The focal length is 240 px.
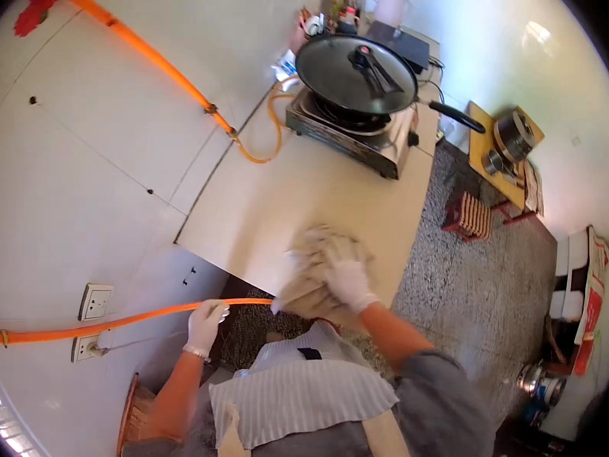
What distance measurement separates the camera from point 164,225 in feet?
1.632

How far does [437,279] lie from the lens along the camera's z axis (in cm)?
136.6

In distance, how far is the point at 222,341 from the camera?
117.8cm

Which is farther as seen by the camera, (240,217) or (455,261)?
(455,261)

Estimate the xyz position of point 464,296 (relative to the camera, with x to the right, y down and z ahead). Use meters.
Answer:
(1.152, 0.479, 1.335)

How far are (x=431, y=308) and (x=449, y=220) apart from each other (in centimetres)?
63.6

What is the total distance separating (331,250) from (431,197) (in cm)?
129.2

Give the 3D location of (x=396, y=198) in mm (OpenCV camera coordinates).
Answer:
(259, -84, 622)

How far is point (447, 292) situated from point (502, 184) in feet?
2.622

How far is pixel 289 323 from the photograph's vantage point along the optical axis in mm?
1289

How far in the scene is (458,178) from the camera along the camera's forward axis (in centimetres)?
159.0

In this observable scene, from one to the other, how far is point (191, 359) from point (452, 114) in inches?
31.39

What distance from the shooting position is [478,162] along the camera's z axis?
1.069 m

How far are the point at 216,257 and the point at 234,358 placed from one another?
944 mm

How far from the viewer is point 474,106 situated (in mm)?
1116

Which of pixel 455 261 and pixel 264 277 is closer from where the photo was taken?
pixel 264 277

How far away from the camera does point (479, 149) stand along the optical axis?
3.520 feet

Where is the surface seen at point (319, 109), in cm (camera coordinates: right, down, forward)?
(4.7, -32.6, 58.2)

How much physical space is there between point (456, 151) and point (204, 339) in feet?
7.096

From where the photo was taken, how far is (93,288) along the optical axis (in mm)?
298
